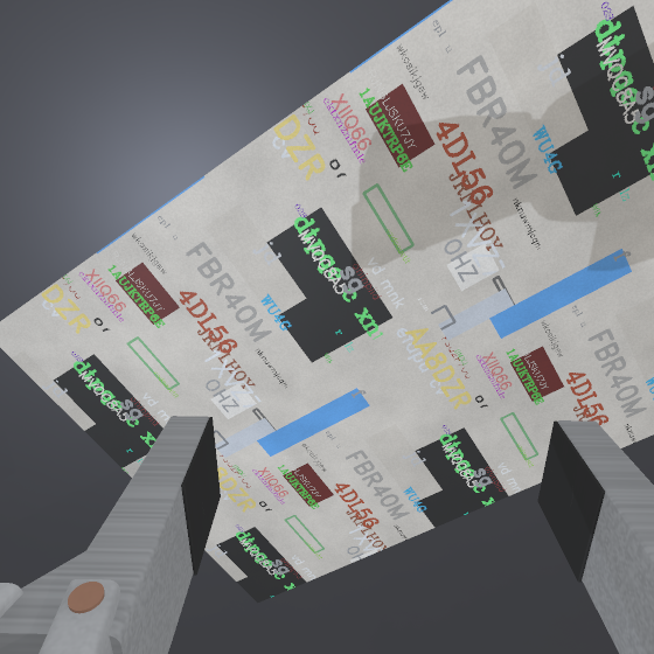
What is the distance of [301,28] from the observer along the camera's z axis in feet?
0.590

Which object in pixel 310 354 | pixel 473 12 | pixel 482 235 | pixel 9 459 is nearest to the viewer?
pixel 473 12

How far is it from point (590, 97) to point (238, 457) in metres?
0.216

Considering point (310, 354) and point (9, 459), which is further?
point (9, 459)

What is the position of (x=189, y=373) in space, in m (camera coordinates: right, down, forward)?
(-0.064, 0.021, 0.241)

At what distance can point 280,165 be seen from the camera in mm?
200

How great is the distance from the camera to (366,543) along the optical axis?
283mm

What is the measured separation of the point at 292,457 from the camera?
260 mm

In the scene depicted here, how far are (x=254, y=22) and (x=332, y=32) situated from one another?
27 mm

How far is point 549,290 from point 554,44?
9.2cm

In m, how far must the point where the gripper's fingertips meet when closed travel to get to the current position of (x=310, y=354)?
0.119

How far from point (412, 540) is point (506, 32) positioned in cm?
24.1

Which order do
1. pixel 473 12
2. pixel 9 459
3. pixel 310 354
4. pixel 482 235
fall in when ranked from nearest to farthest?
1. pixel 473 12
2. pixel 482 235
3. pixel 310 354
4. pixel 9 459

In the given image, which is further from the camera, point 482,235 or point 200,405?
point 200,405

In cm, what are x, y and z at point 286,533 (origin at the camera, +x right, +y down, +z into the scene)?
(-2.2, 11.2, 28.2)

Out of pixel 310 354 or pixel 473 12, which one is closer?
pixel 473 12

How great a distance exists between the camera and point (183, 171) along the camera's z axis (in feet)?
0.663

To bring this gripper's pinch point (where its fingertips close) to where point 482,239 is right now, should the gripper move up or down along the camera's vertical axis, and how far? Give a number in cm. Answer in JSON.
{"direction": "up", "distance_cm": 6.6}

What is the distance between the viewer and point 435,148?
0.640 feet

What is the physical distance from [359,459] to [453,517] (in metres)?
0.063

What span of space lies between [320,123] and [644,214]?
5.14 inches

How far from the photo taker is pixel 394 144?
195 mm

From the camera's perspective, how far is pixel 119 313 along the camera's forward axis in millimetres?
229

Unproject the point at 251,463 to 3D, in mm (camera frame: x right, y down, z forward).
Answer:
(-38, 69, 262)

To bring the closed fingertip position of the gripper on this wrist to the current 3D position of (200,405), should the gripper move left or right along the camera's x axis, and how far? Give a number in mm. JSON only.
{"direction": "left", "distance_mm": 73}

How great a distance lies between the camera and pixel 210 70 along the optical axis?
0.612ft

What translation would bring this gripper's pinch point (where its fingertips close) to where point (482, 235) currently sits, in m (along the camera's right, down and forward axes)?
(0.050, -0.067, 0.090)
